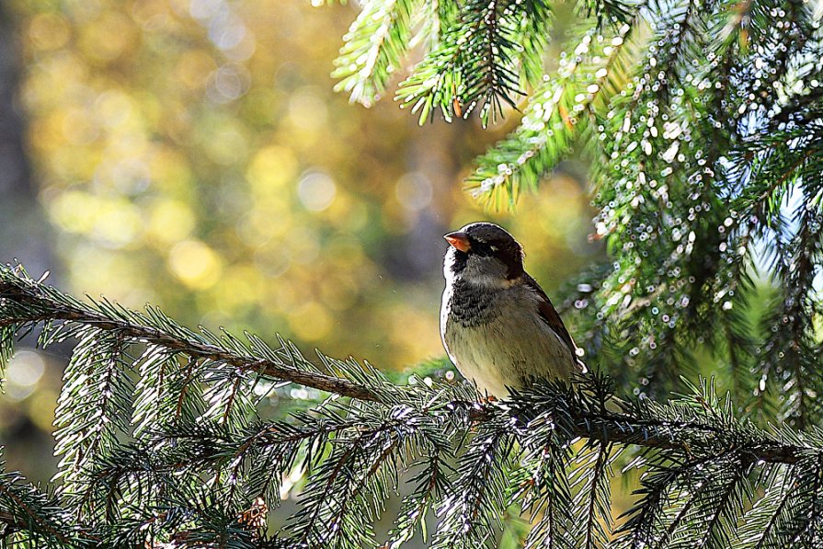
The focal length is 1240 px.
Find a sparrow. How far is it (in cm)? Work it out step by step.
Location: (499, 314)
Edges: (459, 230), (531, 383)
Apparent size = √((531 - 459)² + (383 - 230)²) = 169 px
Physical size ≈ 8.7 cm
Distance from the camera = focal length × physical size / apparent size = 1240 × 8.7 / 169 = 63.8 cm
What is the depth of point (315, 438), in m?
0.46
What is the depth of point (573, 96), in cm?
60.6
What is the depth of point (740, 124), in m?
0.58
